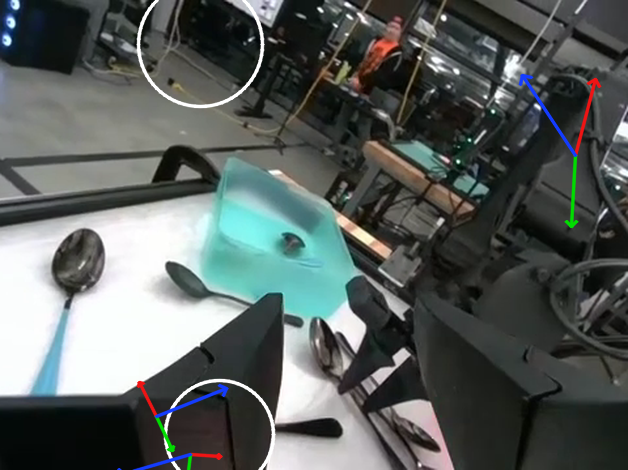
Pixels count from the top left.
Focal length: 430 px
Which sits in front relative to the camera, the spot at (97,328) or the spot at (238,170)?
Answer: The spot at (97,328).
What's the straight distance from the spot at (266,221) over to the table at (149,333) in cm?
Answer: Roughly 33.0 cm in a straight line.
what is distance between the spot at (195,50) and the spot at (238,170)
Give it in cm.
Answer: About 503.9 cm apart.
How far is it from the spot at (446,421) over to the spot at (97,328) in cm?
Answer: The distance is about 32.8 cm.
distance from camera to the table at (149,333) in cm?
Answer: Close to 36.5 cm.
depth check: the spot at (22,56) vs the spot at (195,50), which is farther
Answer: It would be the spot at (195,50).
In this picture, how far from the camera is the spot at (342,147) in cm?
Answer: 404.7 cm from the camera.
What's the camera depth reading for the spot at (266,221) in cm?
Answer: Close to 67.0 cm.
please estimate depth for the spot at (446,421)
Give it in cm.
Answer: It's about 8.5 cm away.
